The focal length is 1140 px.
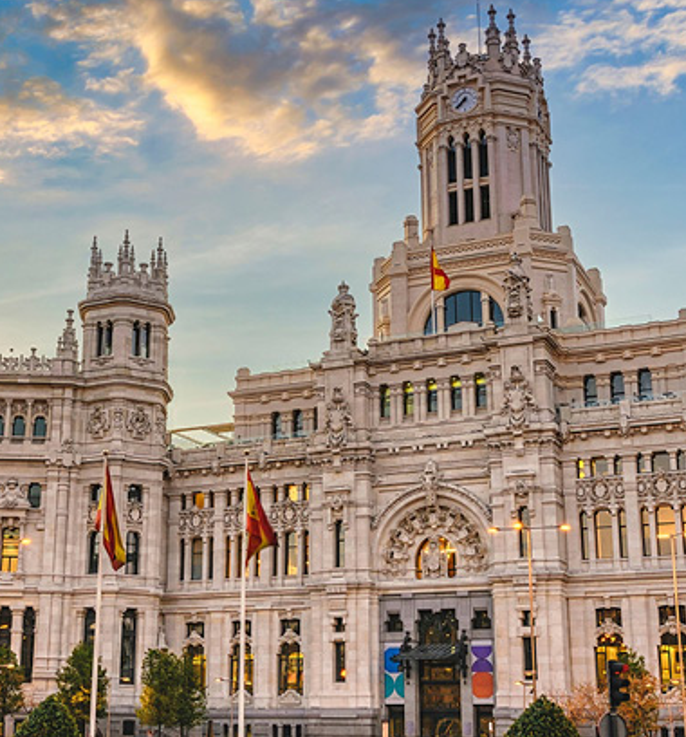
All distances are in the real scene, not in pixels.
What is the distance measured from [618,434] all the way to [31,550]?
1477 inches

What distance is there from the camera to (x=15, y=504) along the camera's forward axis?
7329 centimetres

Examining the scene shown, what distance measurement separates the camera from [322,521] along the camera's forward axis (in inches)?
2825

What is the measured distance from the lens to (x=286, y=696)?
2759 inches

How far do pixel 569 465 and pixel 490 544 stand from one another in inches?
269

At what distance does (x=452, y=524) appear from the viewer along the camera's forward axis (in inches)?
2754

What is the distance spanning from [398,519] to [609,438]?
1382 cm

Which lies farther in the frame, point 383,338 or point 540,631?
point 383,338

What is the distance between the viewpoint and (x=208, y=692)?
236ft

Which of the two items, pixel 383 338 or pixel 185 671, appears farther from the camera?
pixel 383 338

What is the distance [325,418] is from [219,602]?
13.8 metres

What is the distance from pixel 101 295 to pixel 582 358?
3277 centimetres

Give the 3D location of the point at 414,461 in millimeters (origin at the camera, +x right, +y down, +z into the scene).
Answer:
(4463, 5850, 71544)

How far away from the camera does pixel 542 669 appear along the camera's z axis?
63.9 meters

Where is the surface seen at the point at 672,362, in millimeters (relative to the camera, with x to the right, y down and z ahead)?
(20658, -379, 72105)

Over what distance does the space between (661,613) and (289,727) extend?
76.1ft

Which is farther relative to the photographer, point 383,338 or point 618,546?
point 383,338

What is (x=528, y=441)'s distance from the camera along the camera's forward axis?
221 feet

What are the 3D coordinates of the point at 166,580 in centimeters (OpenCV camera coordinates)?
(-1182, 1425, 7590)

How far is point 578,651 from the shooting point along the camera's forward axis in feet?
215

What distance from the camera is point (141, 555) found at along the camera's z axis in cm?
7363
